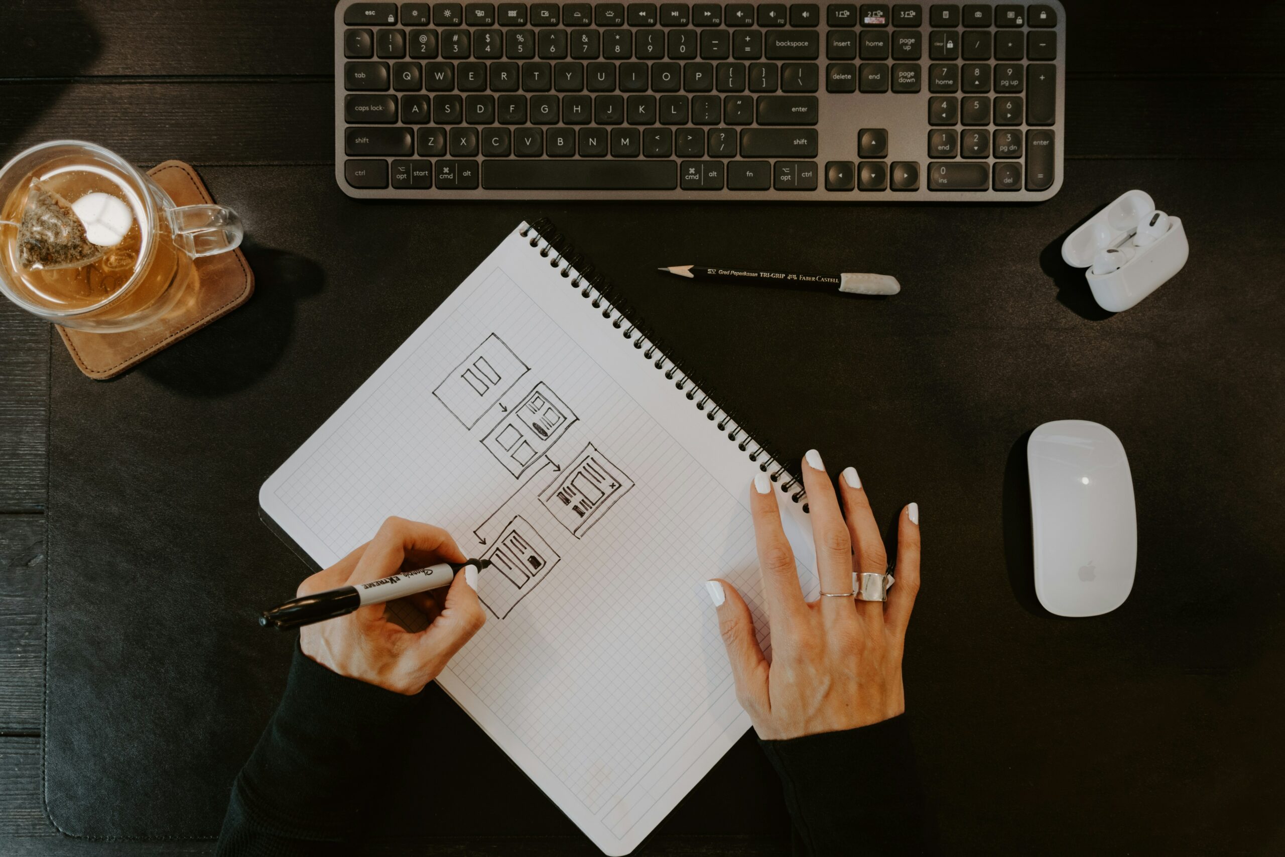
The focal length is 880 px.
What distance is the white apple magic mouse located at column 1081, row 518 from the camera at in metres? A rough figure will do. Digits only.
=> 0.51
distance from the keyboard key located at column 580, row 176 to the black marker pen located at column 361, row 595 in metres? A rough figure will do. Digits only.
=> 0.27
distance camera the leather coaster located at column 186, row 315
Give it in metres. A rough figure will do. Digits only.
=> 0.53
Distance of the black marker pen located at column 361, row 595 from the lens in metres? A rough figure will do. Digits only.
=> 0.44
